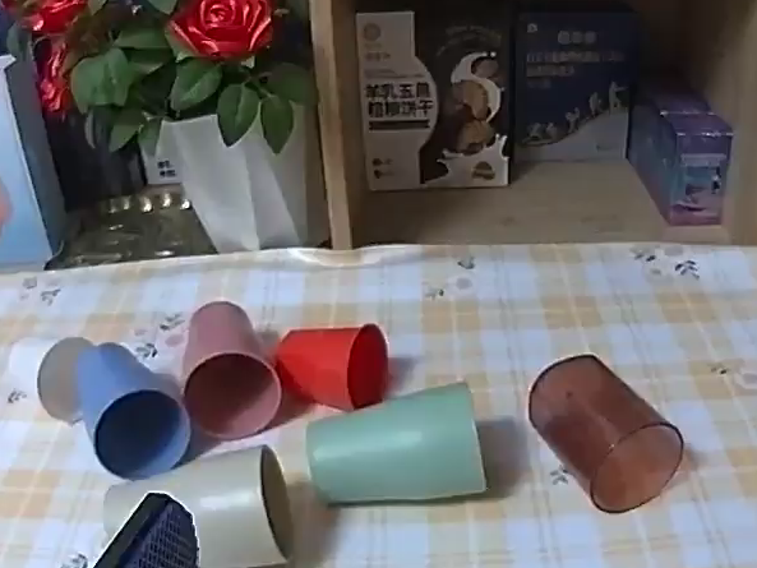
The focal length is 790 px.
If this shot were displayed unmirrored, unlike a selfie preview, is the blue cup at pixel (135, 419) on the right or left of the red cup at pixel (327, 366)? left
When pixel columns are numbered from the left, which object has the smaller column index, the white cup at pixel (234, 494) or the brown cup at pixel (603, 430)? the white cup
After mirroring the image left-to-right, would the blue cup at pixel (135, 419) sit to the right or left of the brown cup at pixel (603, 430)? right
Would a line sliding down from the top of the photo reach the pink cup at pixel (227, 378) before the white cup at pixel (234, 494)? yes
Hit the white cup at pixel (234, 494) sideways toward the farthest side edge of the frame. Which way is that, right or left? right
